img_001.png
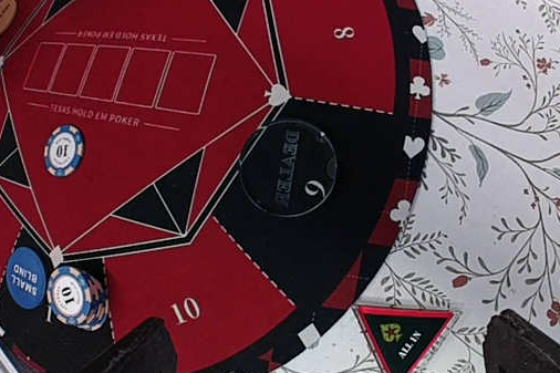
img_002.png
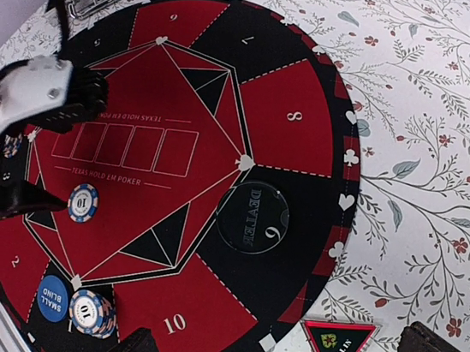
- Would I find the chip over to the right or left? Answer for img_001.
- left
